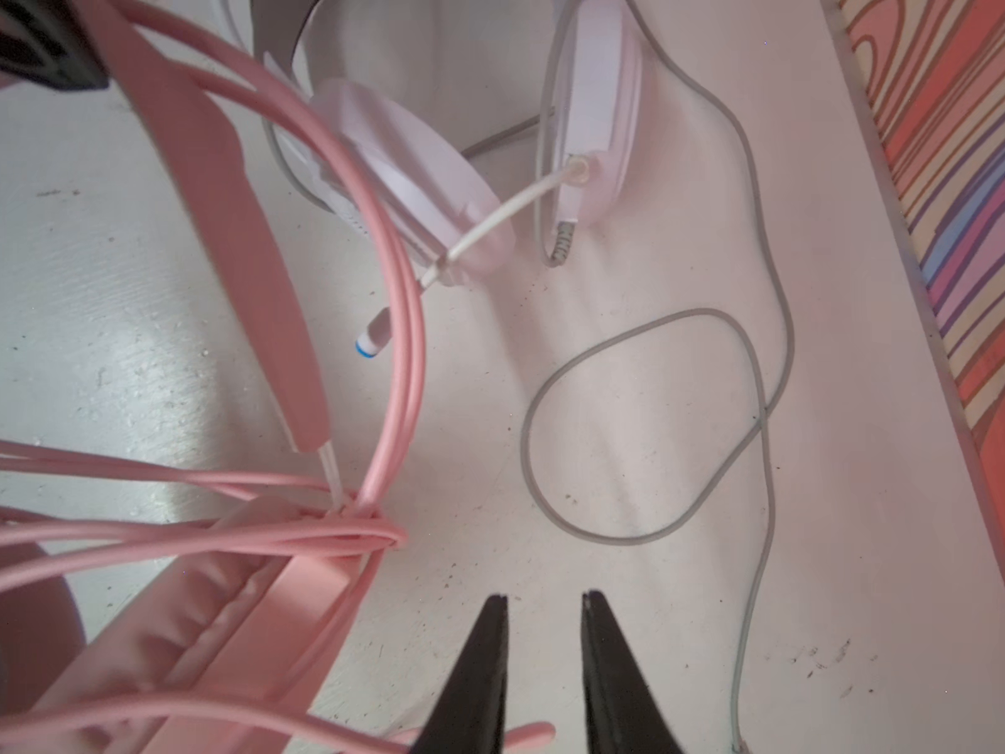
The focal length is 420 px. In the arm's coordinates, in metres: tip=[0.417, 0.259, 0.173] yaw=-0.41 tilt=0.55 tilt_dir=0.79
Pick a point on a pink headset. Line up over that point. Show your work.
Pink headset: pixel (203, 671)
Going straight down, the gripper lands at: (482, 478)
Error right in the picture ~ -0.075 m
Error up in the picture ~ -0.013 m
Picture right, in the arm's axes = (cos(yaw), sin(yaw)) = (cos(-0.41), sin(-0.41)) = (0.917, -0.399)
Picture up, in the arm's axes = (-sin(yaw), cos(yaw)) = (0.399, 0.917)
Move = error right * picture right + error up * picture up = -0.075 * (0.917, -0.399) + (-0.013) * (0.399, 0.917) = (-0.074, 0.018) m
New position = tip + move = (0.417, 0.259) + (-0.074, 0.018) = (0.343, 0.277) m
Length of the move = sqrt((-0.074)**2 + 0.018**2) = 0.076 m
Lined up already (within 0.02 m)? 0.076 >= 0.02, so no
